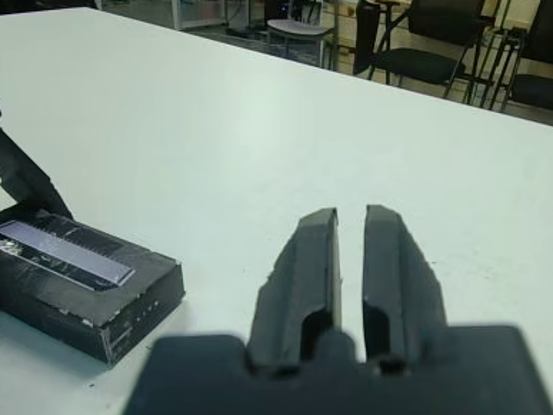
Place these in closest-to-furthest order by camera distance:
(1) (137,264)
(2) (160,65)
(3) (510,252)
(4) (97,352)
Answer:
(4) (97,352) < (1) (137,264) < (3) (510,252) < (2) (160,65)

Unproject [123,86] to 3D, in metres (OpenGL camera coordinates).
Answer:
(-0.179, 0.143, -0.556)

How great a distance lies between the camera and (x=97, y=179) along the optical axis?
1.205ft

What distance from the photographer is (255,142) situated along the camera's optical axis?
0.443 m

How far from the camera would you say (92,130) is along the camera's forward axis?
0.446 metres

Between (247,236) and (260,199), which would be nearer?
(247,236)

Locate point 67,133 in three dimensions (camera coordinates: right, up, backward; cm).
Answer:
(-19.0, 6.7, -43.6)

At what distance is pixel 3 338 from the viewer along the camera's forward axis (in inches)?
8.89

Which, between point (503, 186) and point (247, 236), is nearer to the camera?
point (247, 236)

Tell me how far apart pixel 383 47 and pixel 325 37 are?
16.09 inches

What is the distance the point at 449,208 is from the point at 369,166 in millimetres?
93

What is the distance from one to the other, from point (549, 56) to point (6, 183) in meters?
2.586

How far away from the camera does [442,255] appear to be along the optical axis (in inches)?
11.56

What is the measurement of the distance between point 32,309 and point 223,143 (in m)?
0.246

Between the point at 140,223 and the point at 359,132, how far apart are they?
26.9 centimetres

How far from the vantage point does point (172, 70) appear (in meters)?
0.621

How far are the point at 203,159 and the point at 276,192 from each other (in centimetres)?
8.4

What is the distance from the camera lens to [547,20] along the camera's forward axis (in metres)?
2.081

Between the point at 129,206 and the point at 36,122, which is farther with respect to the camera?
the point at 36,122

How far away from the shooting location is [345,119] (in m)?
0.511

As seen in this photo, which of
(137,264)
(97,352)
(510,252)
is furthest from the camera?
(510,252)

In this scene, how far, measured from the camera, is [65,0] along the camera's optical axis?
7.260 ft

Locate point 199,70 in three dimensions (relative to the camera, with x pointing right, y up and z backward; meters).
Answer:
(-0.104, 0.189, -0.631)
